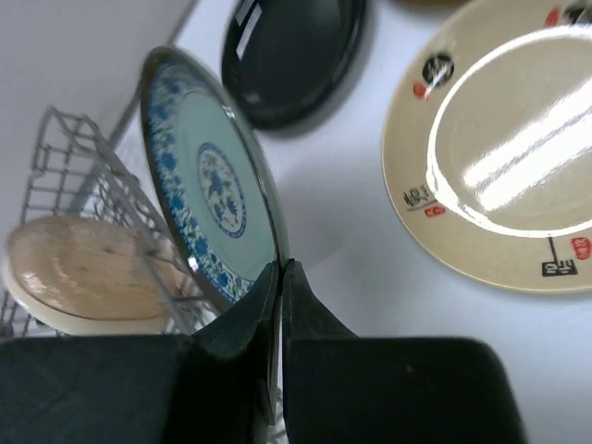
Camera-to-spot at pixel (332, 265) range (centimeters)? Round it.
25
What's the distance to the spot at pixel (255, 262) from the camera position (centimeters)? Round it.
18
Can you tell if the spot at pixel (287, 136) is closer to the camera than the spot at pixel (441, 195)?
No
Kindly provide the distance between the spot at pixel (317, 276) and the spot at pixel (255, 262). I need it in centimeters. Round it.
9
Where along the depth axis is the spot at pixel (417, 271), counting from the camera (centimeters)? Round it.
21
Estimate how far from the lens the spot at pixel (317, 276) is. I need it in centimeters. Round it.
26
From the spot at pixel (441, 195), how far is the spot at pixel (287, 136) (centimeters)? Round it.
14
